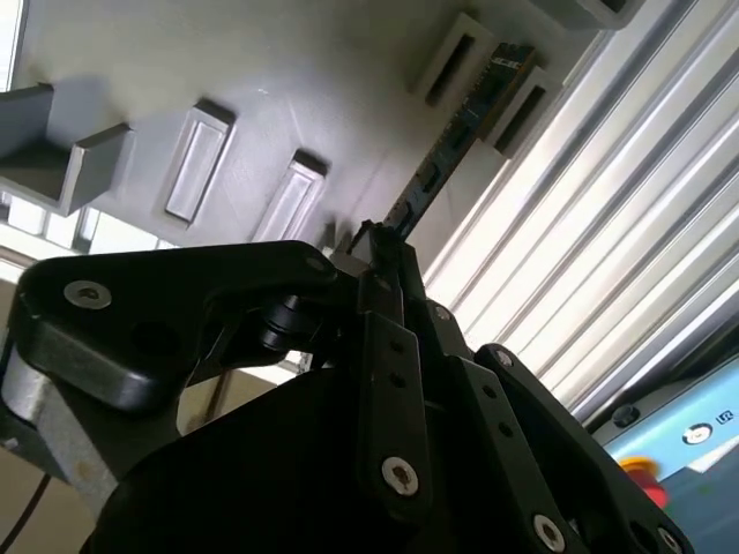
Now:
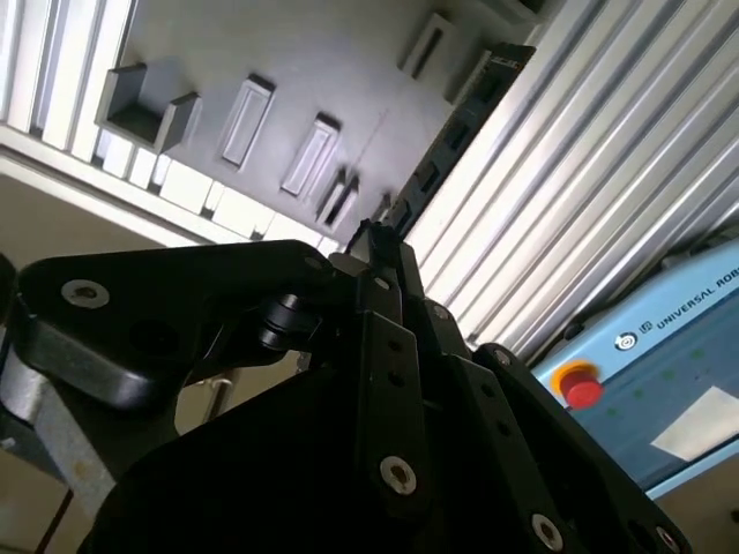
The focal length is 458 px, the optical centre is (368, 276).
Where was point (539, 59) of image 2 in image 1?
[599, 78]
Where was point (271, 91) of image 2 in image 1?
[230, 123]
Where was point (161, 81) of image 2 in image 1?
[75, 109]
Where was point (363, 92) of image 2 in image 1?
[358, 123]
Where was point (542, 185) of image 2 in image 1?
[593, 239]
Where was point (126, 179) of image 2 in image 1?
[42, 236]
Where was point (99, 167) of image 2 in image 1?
[5, 222]
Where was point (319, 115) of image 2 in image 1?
[298, 155]
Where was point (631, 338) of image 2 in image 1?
[704, 431]
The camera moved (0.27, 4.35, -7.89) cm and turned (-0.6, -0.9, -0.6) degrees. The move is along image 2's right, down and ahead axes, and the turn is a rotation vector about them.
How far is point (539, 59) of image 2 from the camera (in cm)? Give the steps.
In image 1: (599, 78)
Lens distortion: small
Without the rotation = (599, 78) rotated by (0.6, 0.9, 0.6) degrees = (611, 73)
Parallax in x = 611 - 539 = 72 px
Pixels from centre = 611 - 368 = 243 px
Depth = (focal length × move right - pixels from centre × move ahead) / parallax = (458 × 0.27 - 243 × (-7.89)) / 72 = (123.66 - (-1917.27)) / 72 = 2040.93 / 72 = 28.3 cm
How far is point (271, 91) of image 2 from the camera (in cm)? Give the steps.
In image 1: (230, 123)
Lens distortion: small
Without the rotation = (230, 123) rotated by (0.6, 0.9, 0.6) degrees = (239, 117)
Parallax in x = 239 - 271 = -32 px
Pixels from centre = 239 - 368 = -129 px
Depth = (focal length × move right - pixels from centre × move ahead) / parallax = (458 × 0.27 - (-129) × (-7.89)) / (-32) = (123.66 - 1017.81) / (-32) = -894.15 / (-32) = 27.9 cm
